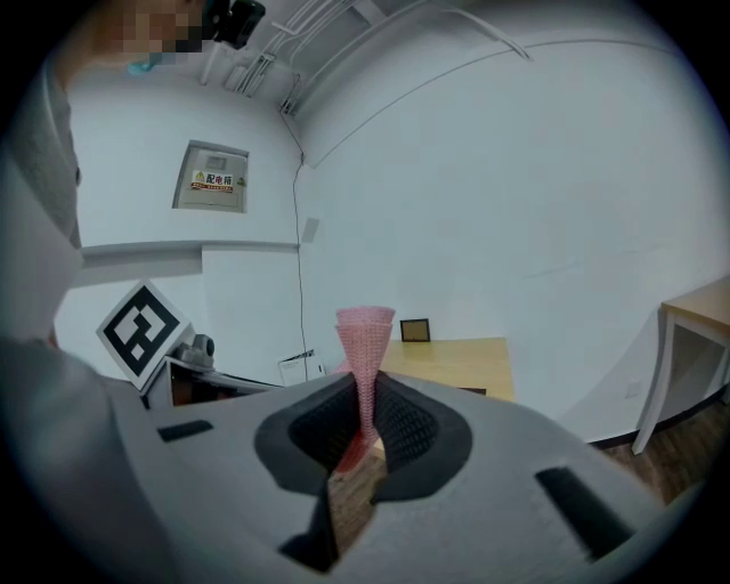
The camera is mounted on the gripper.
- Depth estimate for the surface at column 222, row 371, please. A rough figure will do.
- 31 inches
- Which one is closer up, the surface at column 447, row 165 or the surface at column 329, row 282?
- The surface at column 447, row 165
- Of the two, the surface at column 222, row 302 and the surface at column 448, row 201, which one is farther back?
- The surface at column 222, row 302
